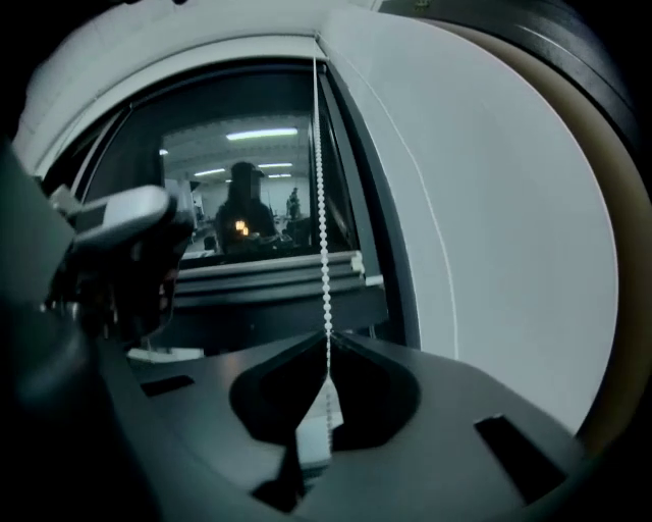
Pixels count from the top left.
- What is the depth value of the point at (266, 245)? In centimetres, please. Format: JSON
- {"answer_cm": 24.1}
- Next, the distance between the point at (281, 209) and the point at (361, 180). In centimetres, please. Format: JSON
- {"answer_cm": 15.9}
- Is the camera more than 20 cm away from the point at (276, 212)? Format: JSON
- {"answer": true}
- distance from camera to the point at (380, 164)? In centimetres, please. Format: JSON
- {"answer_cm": 25.4}
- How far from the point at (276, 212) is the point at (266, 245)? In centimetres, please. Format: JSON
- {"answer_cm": 6.6}
